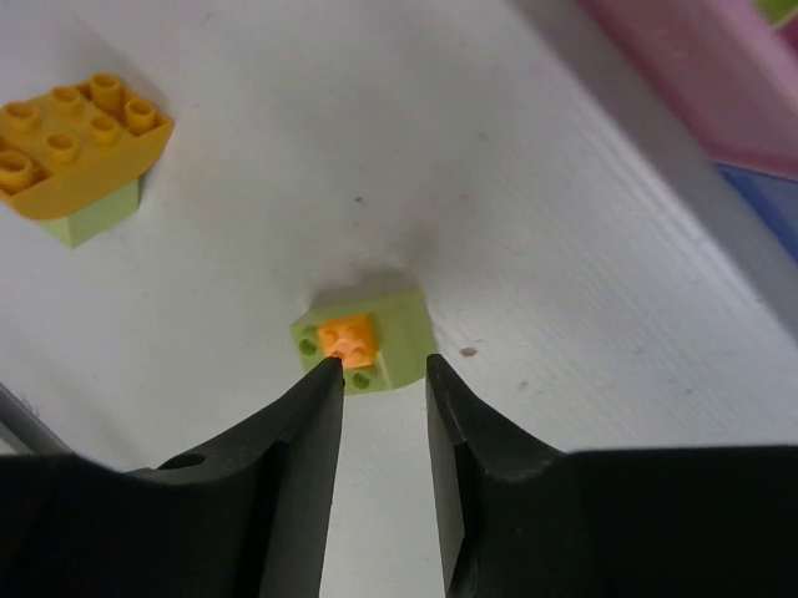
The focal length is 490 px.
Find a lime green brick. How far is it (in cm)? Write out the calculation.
Pixel: (72, 229)
Endpoints: (53, 235), (139, 199)
Size in the image = √((139 - 53)² + (235 - 199)²) = 93 px
Real size ≈ 3.3 cm
Distance = focal length × real size / size in the image = 490 × 3.3 / 93 = 17.4 cm
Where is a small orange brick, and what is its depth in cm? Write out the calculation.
Pixel: (347, 339)
Endpoints: (323, 348), (374, 338)
Size in the image = √((374 - 323)² + (348 - 338)²) = 52 px
Real size ≈ 1.8 cm
Distance = focal length × real size / size in the image = 490 × 1.8 / 52 = 17.0 cm
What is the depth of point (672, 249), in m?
0.160
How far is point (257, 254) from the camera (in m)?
0.196
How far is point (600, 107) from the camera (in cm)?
15.1
